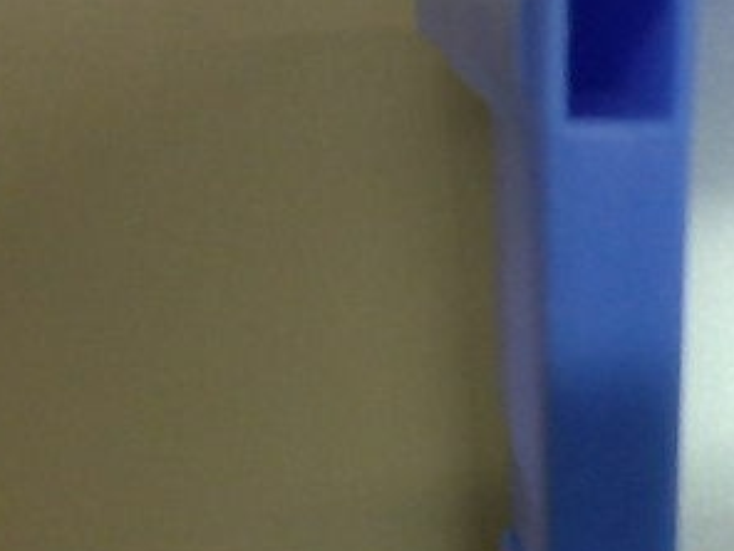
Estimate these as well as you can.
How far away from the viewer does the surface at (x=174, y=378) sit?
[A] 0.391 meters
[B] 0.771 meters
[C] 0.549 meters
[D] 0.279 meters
[D]
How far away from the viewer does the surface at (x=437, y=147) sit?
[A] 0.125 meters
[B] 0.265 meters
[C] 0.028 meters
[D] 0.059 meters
[B]
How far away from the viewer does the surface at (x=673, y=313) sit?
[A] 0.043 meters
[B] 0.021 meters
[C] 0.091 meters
[C]
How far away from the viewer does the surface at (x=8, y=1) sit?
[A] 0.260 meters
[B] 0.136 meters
[A]
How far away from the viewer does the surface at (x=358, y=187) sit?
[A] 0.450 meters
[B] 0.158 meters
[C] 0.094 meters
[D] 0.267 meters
[D]
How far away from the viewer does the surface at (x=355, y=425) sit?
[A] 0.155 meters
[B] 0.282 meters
[B]
